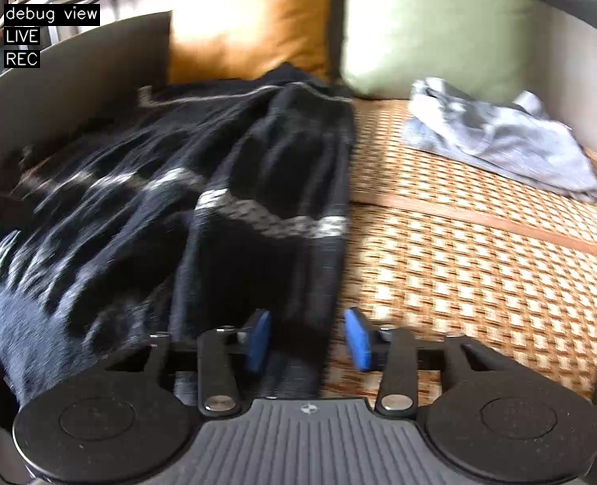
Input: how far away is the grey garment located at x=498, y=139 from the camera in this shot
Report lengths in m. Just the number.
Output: 0.232
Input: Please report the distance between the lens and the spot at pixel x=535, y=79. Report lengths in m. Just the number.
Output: 0.370
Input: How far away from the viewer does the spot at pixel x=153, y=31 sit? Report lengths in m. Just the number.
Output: 0.625
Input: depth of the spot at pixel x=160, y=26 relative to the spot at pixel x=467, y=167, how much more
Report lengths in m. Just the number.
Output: 0.390
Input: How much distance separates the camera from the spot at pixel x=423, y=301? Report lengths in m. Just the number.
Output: 0.161
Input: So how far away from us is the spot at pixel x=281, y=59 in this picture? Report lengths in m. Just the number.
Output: 0.484
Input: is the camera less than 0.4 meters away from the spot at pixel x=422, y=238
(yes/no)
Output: Yes.
